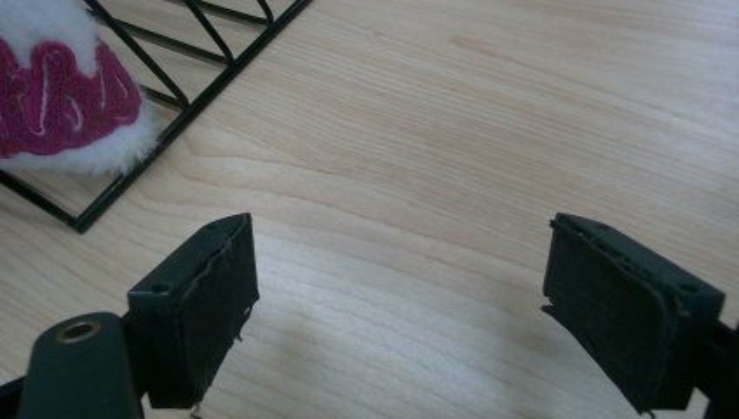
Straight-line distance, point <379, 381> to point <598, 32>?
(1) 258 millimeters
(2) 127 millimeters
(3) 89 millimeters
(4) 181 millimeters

4

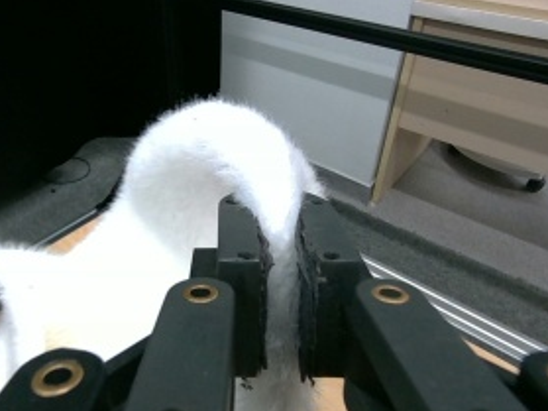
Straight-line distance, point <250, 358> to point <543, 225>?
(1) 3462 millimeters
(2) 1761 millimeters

2

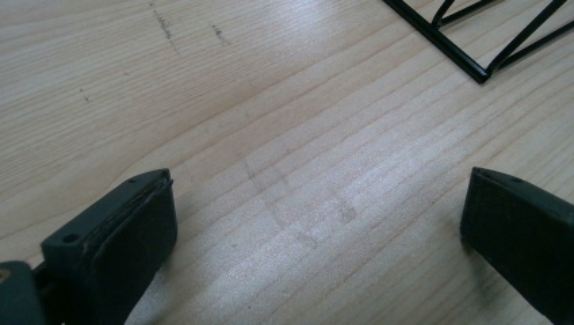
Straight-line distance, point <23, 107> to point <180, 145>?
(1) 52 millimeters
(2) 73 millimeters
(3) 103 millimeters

2

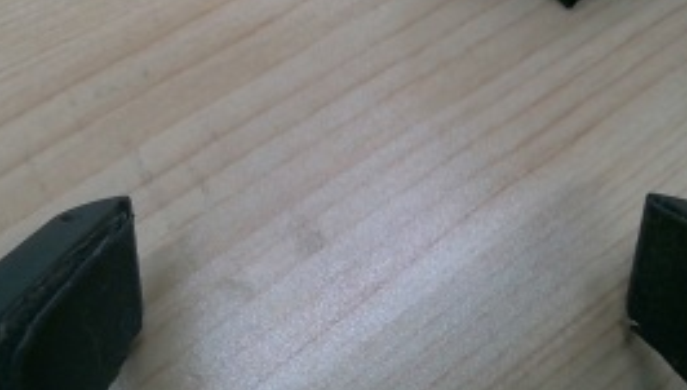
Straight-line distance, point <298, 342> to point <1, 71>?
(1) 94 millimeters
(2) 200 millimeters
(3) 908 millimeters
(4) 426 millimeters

1

